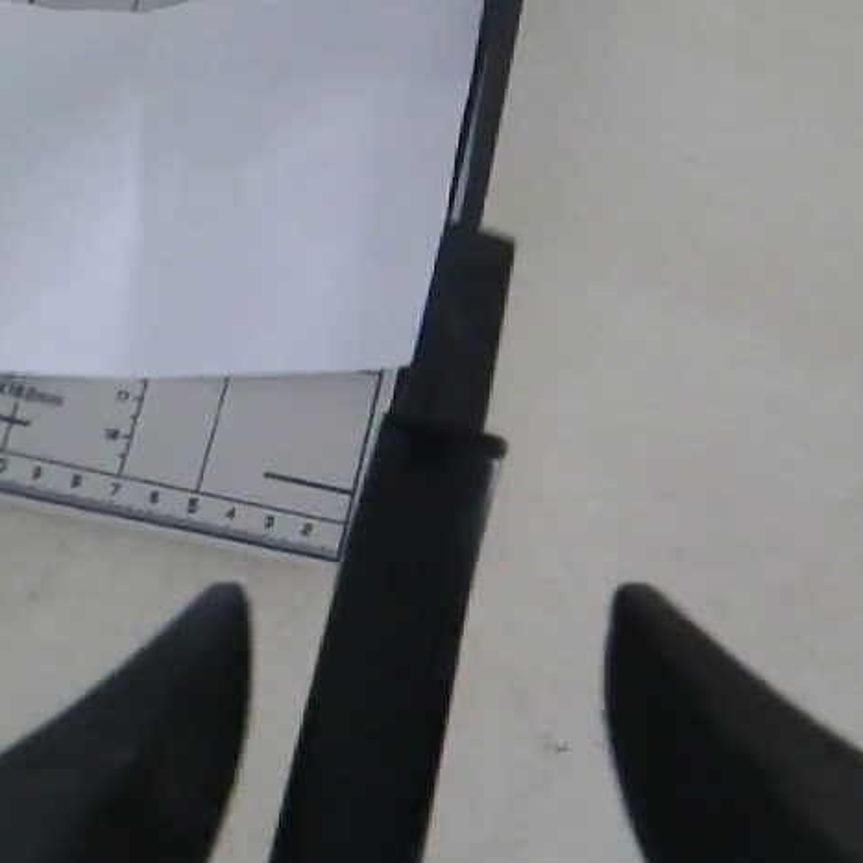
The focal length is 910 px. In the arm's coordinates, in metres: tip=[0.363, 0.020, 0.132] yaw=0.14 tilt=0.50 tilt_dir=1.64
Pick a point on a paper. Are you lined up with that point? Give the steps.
Paper: at (194, 189)
Going straight down, the gripper lands at: (427, 644)
Gap right in the image ≈ -0.060 m
Gap up in the image ≈ 0.109 m
Image right, in the arm's axes = (cos(yaw), sin(yaw)) = (cos(0.14), sin(0.14)) = (0.990, 0.140)
Image up, in the arm's axes = (-sin(yaw), cos(yaw)) = (-0.140, 0.990)
Move = gap right × image right + gap up × image up = -0.060 × (0.990, 0.140) + 0.109 × (-0.140, 0.990) = (-0.075, 0.100) m
Goal = tip + move = (0.363, 0.020) + (-0.075, 0.100) = (0.288, 0.120) m
Length of the move = √((-0.075)² + 0.100²) = 0.125 m
Lined up (within 0.02 m)? 0.125 ≥ 0.02, so no
